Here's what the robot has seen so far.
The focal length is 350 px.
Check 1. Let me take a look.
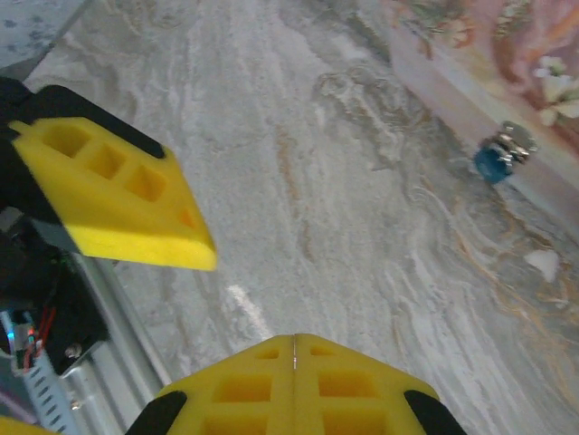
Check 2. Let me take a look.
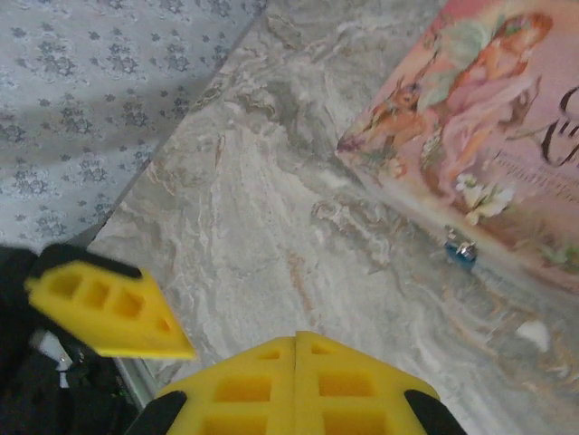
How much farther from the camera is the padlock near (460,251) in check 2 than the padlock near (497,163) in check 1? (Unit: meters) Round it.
0.04m

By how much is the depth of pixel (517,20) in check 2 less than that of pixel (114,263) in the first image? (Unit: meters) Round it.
0.10m

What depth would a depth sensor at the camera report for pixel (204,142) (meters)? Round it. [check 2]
About 0.52m

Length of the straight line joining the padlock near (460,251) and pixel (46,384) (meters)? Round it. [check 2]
About 0.26m

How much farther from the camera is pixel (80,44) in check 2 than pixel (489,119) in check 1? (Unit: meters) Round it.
0.29m

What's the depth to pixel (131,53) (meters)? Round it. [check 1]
About 0.39m

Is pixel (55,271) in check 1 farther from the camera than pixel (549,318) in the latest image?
Yep

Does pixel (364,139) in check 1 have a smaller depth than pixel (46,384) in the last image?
Nope

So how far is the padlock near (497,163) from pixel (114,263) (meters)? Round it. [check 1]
About 0.35m

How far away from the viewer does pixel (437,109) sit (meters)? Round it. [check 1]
About 0.26m

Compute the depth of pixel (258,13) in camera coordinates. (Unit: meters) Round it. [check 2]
About 0.63m

